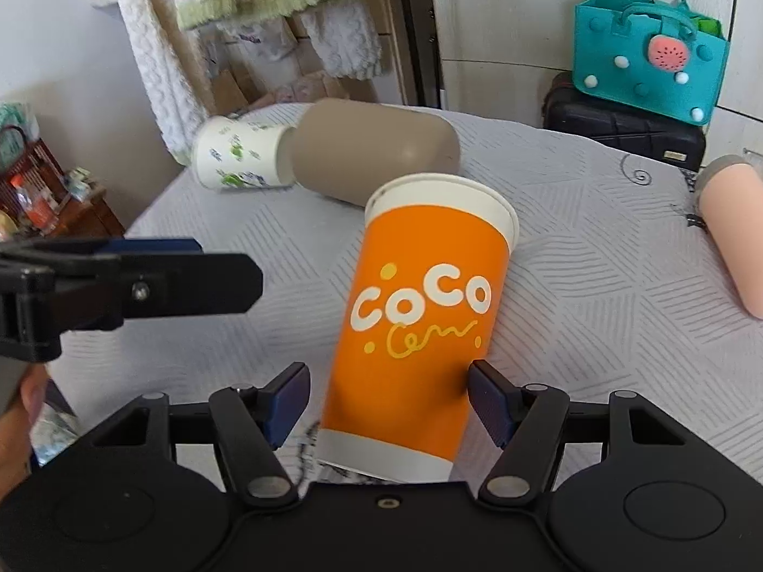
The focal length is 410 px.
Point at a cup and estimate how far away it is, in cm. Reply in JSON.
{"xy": [441, 237], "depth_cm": 17.4}
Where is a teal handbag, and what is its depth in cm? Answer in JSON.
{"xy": [643, 53], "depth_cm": 51.9}
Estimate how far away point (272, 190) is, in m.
0.340
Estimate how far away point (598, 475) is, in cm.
5.5
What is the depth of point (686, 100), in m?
0.544
